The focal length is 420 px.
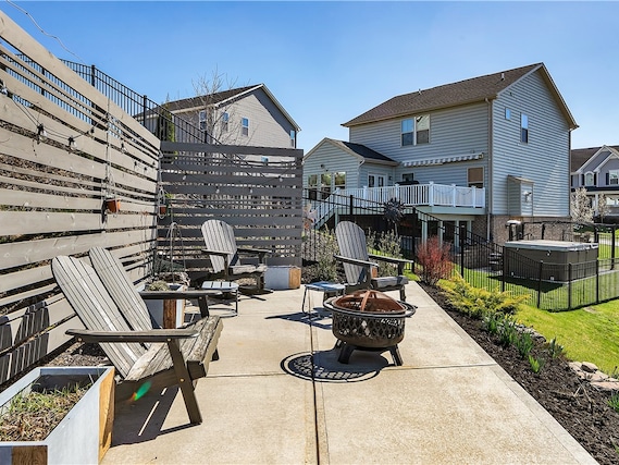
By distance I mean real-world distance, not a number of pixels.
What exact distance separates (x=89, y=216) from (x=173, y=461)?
2577 millimetres

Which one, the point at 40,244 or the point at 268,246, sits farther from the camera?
the point at 268,246

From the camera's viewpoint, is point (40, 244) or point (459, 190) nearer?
point (40, 244)

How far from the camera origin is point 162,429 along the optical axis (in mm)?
2608

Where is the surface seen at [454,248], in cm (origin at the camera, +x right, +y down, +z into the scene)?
(501, 57, 1490)

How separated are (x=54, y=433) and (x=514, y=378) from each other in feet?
10.9

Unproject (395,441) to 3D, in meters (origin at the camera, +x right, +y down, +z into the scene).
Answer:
(0.51, 1.25, 2.55)

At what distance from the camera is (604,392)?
3.69 metres

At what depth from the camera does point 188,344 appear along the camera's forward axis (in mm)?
3055

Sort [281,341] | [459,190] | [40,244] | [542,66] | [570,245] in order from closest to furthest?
1. [40,244]
2. [281,341]
3. [570,245]
4. [459,190]
5. [542,66]

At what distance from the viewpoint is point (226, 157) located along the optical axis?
838 cm

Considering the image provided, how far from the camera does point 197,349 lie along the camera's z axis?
2877 millimetres

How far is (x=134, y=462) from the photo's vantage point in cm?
226

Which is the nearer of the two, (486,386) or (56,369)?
(56,369)

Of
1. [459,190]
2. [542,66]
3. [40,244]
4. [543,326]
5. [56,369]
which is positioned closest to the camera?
[56,369]

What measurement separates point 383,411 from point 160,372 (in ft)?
4.96

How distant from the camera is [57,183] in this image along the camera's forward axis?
3.46 metres

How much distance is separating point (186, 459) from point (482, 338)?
11.5 ft

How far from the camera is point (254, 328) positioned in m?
4.90

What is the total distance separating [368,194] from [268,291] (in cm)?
1054

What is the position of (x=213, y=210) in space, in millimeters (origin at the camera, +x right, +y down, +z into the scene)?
(-1736, -394, 7631)

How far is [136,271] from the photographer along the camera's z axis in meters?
5.67

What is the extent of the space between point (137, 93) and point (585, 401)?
23.5 feet
